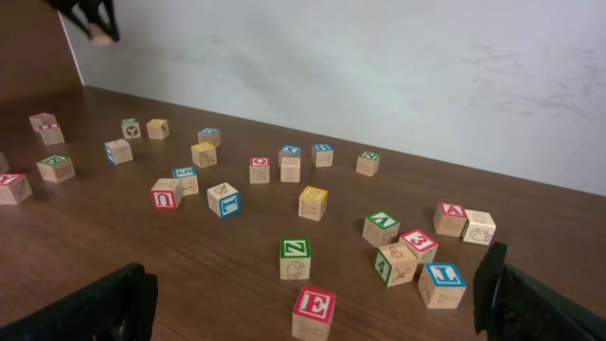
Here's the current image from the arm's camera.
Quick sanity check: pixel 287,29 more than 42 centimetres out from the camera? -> yes
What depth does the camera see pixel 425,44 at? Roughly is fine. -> 52 centimetres
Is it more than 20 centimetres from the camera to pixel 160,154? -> yes
